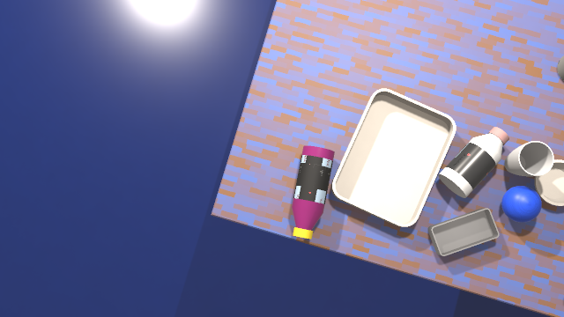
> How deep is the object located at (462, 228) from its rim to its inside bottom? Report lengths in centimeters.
2.2
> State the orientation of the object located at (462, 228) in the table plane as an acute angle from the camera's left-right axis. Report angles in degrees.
19
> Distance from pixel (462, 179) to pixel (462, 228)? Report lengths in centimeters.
9.2
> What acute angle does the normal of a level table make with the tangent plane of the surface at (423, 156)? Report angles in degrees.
90
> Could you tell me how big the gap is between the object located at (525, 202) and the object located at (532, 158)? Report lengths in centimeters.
1.5
